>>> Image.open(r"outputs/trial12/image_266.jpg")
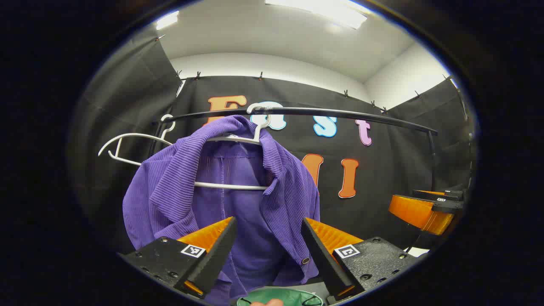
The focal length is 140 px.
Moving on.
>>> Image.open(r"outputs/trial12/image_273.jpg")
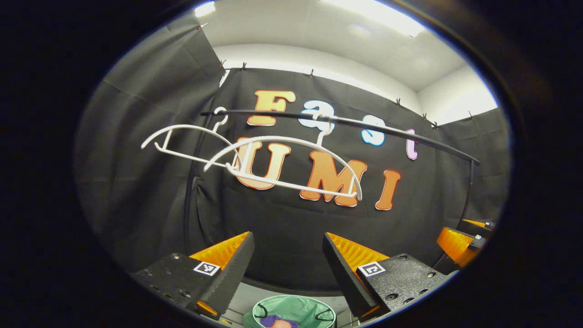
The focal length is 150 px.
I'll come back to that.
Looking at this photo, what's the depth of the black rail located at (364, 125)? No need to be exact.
271mm
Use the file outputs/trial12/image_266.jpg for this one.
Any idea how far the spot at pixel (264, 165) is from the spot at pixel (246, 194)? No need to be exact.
75mm
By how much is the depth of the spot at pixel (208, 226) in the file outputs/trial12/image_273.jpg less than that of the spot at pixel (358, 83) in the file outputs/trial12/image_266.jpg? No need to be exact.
960mm
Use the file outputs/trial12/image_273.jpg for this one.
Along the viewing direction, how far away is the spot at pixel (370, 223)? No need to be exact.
746mm
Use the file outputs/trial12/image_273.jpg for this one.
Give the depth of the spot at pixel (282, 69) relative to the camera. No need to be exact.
918mm
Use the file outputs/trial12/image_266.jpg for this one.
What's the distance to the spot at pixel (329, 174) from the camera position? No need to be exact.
783mm
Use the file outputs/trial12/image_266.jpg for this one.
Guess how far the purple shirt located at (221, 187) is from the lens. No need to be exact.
214mm
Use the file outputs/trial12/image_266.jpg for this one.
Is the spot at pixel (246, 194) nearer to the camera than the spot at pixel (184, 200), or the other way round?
the spot at pixel (184, 200)
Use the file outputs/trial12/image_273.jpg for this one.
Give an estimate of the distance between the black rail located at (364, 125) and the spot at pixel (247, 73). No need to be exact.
1070mm
